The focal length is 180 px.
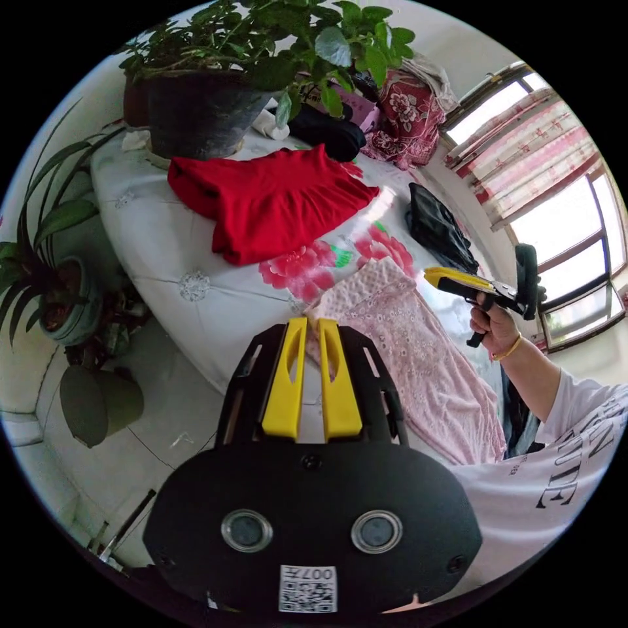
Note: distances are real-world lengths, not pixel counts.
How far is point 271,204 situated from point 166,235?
143 millimetres

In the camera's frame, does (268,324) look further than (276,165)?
No

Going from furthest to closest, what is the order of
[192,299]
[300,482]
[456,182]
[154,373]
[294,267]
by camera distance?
[456,182], [154,373], [294,267], [192,299], [300,482]

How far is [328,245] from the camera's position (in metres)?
0.283

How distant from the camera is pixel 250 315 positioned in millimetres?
195

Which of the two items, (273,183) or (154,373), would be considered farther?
(154,373)

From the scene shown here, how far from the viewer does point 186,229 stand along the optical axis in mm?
180

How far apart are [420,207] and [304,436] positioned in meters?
0.618

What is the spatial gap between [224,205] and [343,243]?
7.96 inches

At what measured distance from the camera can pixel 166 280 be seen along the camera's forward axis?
16.2 centimetres

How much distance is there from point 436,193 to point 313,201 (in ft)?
4.576

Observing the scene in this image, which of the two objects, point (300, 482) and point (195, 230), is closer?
point (300, 482)

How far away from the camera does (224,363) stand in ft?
0.594

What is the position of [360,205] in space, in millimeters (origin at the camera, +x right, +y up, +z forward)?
(91, 230, 327)

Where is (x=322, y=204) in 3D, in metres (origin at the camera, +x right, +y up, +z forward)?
(0.012, 0.195, 0.279)

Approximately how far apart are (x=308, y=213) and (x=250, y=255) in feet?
0.465

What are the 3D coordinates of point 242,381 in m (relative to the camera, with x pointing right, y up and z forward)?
(-0.033, -0.028, 0.076)

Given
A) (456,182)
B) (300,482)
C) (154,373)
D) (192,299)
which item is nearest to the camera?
(300,482)

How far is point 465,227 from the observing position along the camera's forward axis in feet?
3.704

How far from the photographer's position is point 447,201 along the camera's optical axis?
3.680 feet

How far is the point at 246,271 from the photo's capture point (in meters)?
0.203

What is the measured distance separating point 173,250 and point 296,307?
16.6 cm

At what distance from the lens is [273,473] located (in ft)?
0.138
